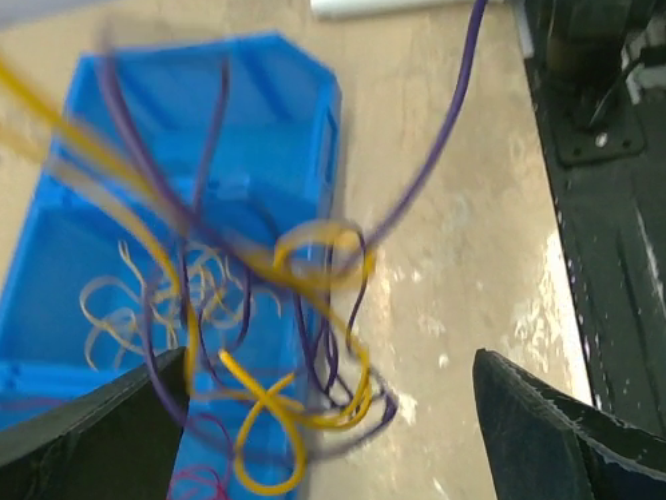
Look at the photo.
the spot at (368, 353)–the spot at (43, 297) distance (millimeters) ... 278
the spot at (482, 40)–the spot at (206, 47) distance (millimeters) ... 271
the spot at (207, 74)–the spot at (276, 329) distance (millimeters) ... 247
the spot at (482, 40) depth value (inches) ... 20.9
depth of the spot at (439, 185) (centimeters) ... 48.0
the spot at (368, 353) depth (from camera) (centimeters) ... 43.7
